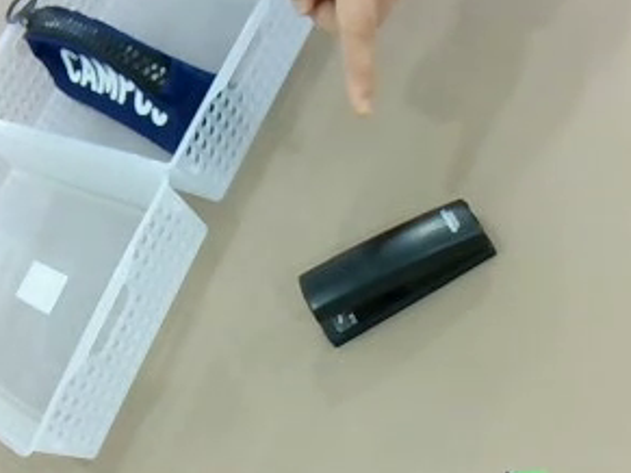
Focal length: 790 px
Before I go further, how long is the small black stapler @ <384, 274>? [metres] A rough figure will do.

0.11 metres

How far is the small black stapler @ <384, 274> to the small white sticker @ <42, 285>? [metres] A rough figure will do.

0.32 metres

